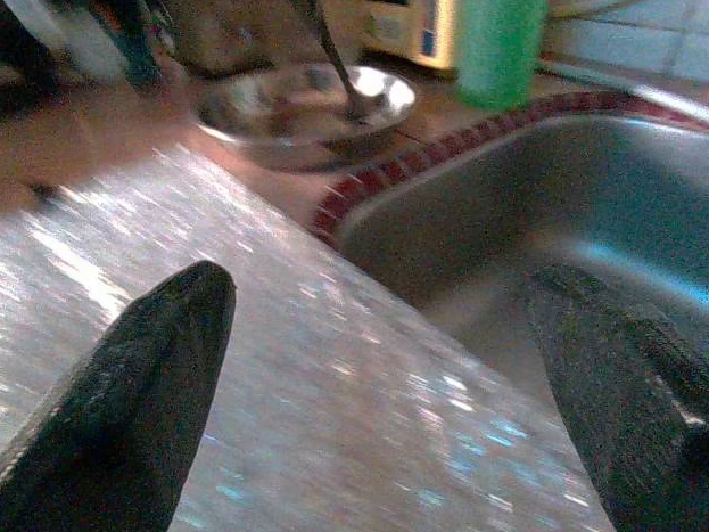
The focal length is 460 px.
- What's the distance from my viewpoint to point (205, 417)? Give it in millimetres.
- 82 millimetres from the camera.
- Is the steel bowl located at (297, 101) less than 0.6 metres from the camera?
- yes
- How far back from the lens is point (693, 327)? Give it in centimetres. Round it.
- 37 centimetres.
